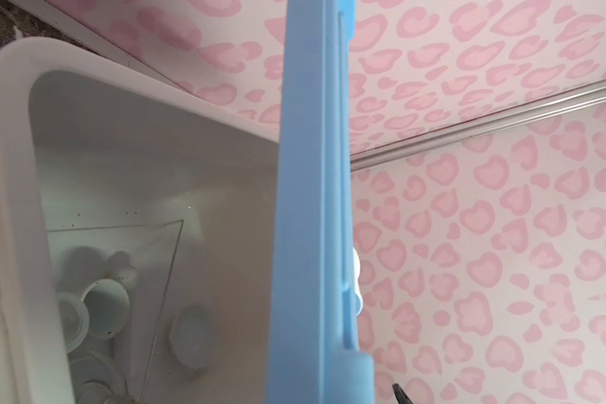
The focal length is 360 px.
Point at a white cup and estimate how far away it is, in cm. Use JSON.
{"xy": [105, 309], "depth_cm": 29.7}
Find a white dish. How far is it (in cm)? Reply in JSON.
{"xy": [190, 336], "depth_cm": 39.2}
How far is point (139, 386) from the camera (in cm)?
34.9
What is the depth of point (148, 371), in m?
0.360
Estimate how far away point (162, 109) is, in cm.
21.2
